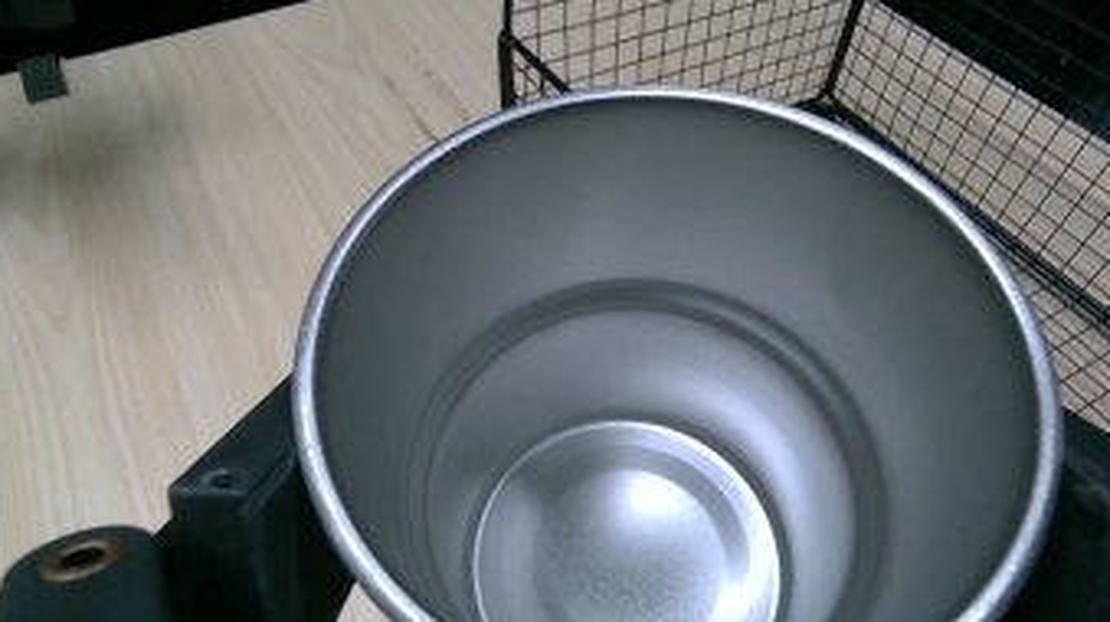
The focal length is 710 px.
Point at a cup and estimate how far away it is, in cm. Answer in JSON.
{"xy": [669, 437], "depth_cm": 11.9}
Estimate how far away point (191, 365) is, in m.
0.30
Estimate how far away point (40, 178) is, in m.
0.37
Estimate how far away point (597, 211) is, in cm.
9.4
